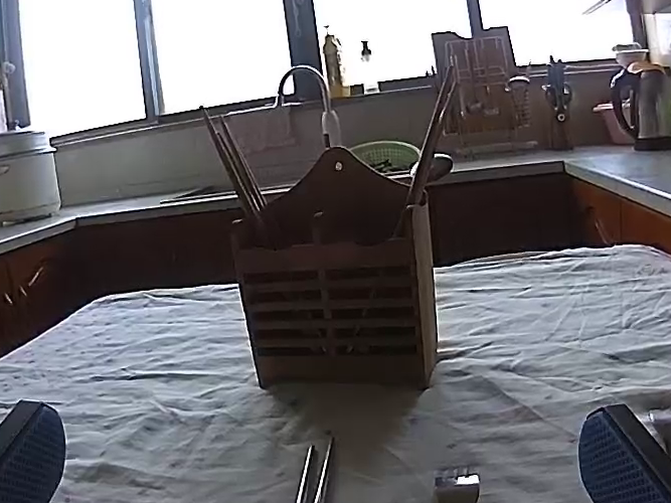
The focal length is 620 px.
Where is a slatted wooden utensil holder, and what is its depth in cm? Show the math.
Location: (335, 305)
Edge pixels: (327, 150), (340, 381)
Span in the image = √((340 − 327)² + (381 − 150)²) = 231 px
Actual span ≈ 19.1 cm
Distance from the camera = focal length × actual span ÷ span in the image = 620 × 19.1 ÷ 231 = 51.3 cm
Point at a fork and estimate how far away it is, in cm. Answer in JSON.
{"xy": [458, 486], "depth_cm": 29.5}
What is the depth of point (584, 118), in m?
1.898
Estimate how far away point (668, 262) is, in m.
0.658
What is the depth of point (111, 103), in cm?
252.5
